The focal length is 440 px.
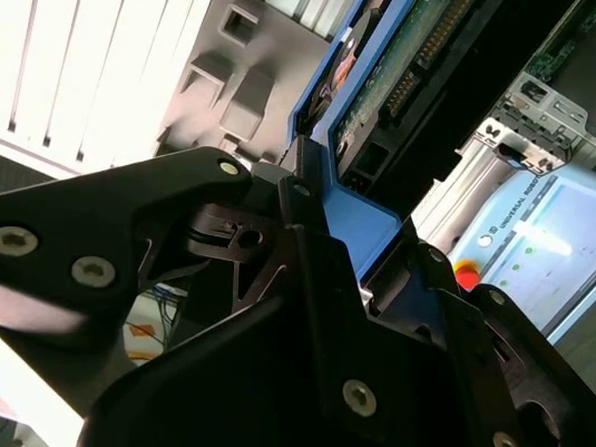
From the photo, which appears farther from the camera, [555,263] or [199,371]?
[555,263]

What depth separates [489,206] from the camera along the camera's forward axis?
50.3 cm

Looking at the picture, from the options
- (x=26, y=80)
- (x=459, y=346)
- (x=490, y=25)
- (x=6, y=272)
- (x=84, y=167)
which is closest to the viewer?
(x=6, y=272)

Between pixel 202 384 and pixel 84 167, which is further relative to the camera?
pixel 84 167

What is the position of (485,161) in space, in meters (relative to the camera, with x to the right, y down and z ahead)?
(0.224, -0.075, 0.517)

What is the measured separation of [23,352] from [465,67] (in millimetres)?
115

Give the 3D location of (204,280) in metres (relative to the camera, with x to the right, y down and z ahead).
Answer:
(-0.294, 0.179, 1.405)

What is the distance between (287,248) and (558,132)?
36.4 centimetres

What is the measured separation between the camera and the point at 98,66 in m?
0.477

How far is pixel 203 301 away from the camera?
4.291 ft

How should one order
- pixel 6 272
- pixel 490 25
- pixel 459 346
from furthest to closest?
pixel 490 25, pixel 459 346, pixel 6 272

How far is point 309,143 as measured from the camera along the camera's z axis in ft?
0.503

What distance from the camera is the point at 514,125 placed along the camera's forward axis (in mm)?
359

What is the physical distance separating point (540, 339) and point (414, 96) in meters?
0.072

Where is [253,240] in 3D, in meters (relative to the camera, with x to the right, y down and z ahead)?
(-0.011, 0.004, 0.112)

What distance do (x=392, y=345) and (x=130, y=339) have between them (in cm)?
173.8

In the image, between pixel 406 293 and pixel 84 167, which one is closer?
pixel 406 293

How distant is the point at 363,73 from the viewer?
153 millimetres

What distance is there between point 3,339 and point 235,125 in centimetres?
30.5

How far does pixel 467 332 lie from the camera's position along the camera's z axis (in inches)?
3.67

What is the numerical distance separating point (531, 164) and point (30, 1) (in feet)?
1.680

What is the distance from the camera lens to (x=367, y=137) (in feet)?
0.422

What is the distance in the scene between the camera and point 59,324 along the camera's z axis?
6.5cm
